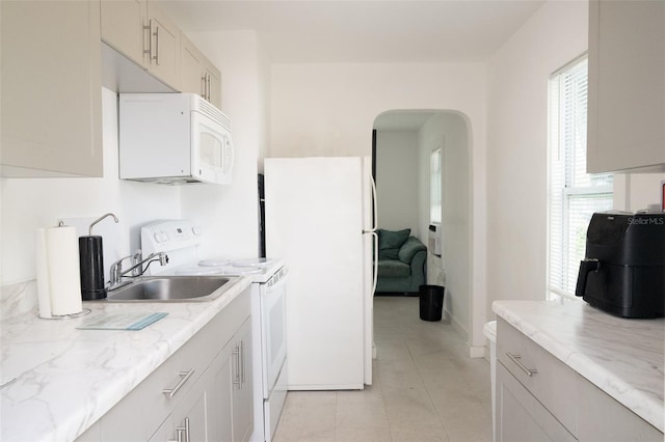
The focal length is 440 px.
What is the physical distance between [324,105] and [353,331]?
6.28 ft

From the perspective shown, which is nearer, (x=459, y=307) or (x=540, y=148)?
(x=540, y=148)

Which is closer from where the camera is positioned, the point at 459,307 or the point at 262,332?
the point at 262,332

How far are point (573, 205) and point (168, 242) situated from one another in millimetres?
2304

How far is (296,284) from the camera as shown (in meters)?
3.15

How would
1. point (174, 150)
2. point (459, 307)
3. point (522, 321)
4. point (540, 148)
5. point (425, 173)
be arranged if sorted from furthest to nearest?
1. point (425, 173)
2. point (459, 307)
3. point (540, 148)
4. point (174, 150)
5. point (522, 321)

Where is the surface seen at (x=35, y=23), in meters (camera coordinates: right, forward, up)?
(-0.78, 1.17, 0.52)

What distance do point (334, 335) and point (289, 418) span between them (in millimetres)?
628

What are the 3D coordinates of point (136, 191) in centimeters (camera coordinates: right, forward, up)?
(-111, 251, 17)

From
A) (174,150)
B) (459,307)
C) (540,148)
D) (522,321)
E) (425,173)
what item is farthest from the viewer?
(425,173)

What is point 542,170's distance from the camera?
2.71 meters

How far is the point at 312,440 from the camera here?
252 cm

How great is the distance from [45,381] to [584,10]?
8.83 feet

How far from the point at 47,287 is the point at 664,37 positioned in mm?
1956

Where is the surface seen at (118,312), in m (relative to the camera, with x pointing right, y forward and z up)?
(-0.76, 1.57, -0.33)

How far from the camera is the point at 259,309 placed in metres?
2.44

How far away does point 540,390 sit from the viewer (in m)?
1.27

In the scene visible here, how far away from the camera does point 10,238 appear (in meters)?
1.55

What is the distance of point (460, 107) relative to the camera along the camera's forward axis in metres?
3.82

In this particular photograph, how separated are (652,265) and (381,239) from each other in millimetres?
5691

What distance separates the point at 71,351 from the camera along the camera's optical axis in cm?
115

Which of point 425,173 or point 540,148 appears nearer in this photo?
point 540,148

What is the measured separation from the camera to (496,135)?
3551 millimetres
